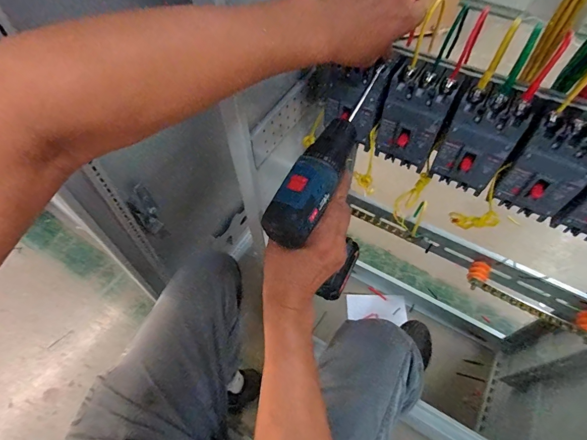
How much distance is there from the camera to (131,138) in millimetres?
260

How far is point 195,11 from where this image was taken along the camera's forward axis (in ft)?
0.82

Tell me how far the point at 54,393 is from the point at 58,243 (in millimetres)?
584

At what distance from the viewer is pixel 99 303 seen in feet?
4.19

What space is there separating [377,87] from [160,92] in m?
0.30

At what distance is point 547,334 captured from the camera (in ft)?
3.08

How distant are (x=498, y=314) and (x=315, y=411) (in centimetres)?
110.2

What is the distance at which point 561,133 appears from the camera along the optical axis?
14.22 inches

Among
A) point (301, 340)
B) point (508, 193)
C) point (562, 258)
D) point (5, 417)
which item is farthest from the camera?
point (562, 258)

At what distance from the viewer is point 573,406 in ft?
2.35

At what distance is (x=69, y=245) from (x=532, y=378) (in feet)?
5.42

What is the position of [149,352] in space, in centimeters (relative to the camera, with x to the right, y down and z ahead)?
(-23.5, 21.6, 55.7)

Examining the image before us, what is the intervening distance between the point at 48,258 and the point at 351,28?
59.64 inches

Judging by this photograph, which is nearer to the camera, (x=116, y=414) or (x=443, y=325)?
(x=116, y=414)

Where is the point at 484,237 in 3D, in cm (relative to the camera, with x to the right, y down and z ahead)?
(85.3, 8.0, 150.3)

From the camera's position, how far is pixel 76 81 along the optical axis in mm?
203

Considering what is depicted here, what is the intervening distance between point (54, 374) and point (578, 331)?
4.655ft

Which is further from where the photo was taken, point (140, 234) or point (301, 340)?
point (140, 234)

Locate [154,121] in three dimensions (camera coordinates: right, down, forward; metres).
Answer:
(-0.102, -0.072, 0.255)

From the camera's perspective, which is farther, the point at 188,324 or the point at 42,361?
the point at 42,361

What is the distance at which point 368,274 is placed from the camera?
4.293 feet

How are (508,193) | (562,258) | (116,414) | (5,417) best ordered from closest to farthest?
1. (508,193)
2. (116,414)
3. (5,417)
4. (562,258)

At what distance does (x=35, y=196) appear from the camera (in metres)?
0.21
